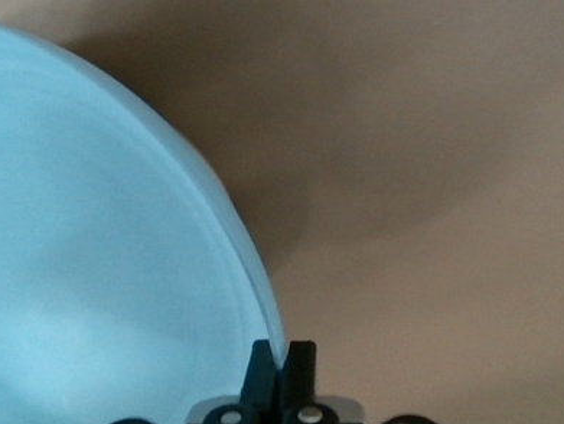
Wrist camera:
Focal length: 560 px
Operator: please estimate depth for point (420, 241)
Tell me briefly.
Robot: 28.1 centimeters, roughly.
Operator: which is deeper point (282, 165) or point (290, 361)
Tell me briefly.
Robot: That would be point (282, 165).
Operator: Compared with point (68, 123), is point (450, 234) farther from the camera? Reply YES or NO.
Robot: YES
